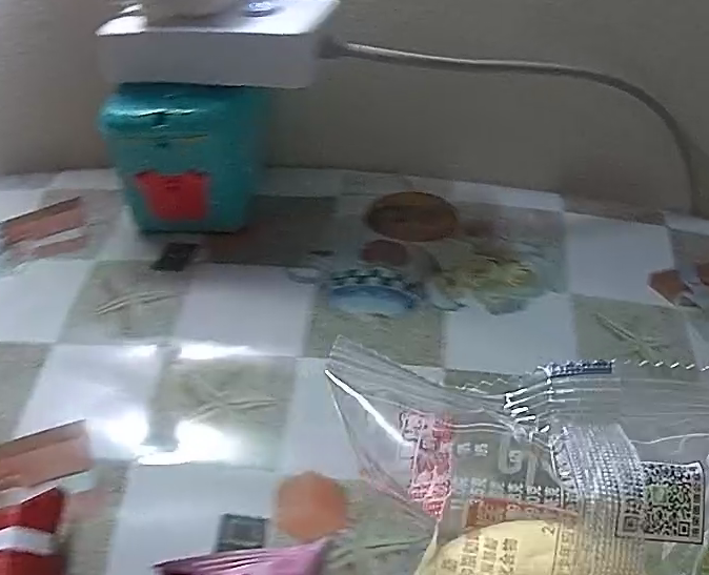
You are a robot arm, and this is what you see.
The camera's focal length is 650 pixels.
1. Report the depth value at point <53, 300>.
33.1 centimetres
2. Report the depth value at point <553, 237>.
35.9 centimetres
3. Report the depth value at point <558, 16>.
32.3 centimetres
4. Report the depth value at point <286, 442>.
26.6 centimetres
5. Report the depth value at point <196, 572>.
20.0 centimetres
